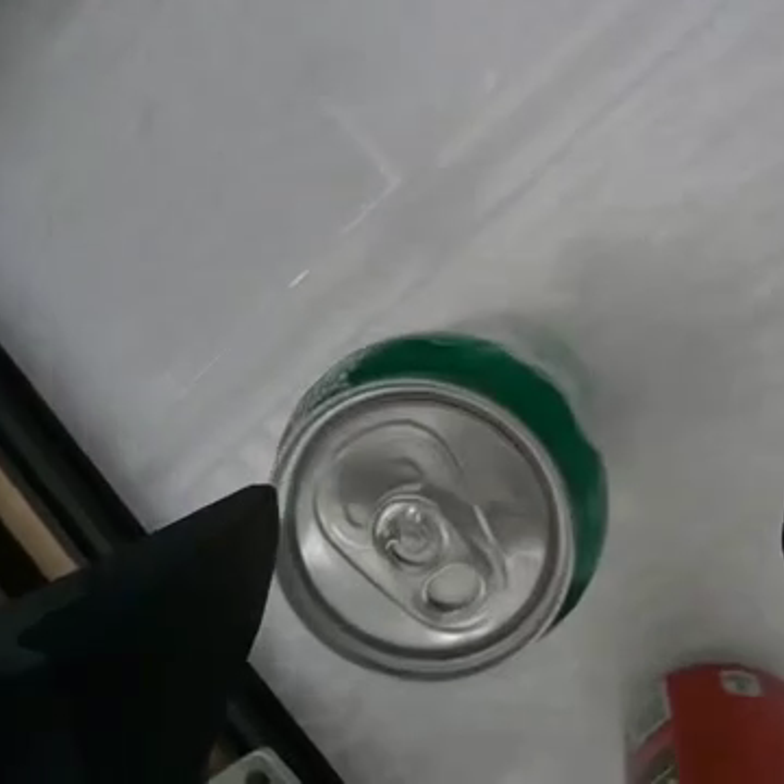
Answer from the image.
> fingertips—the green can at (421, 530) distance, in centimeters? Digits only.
1.7
